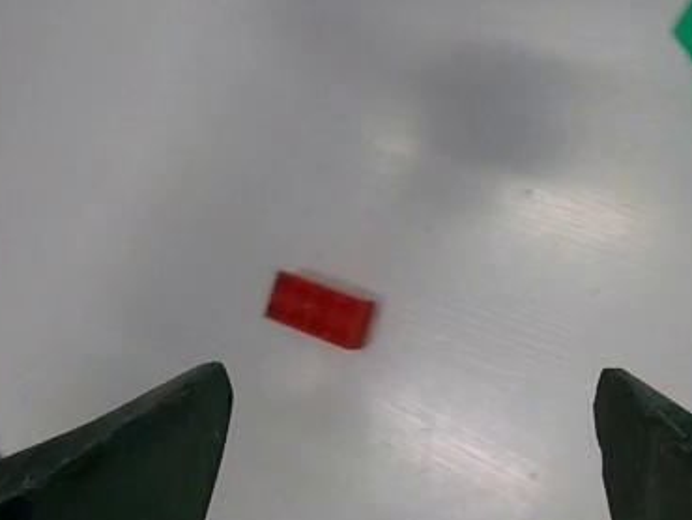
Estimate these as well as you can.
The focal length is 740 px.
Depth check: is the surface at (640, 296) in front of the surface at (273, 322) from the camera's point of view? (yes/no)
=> yes
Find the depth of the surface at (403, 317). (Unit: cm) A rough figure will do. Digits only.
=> 45
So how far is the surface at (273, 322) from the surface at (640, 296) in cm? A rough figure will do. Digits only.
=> 23
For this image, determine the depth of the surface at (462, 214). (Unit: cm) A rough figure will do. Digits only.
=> 43
